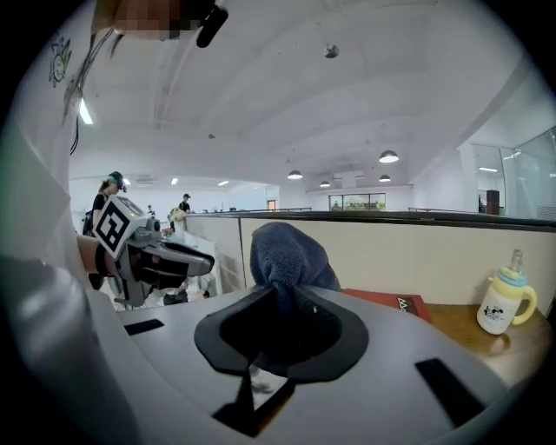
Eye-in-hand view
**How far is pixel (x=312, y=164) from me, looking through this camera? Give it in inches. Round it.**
203 in.

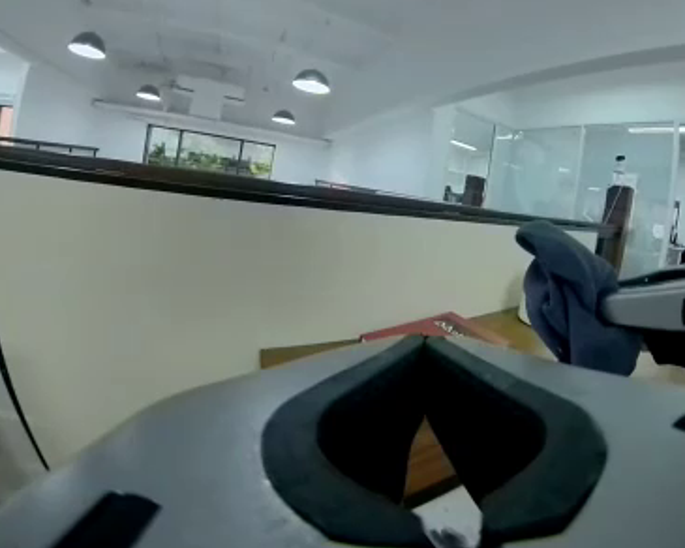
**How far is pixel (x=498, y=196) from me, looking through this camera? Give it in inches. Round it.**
142 in.

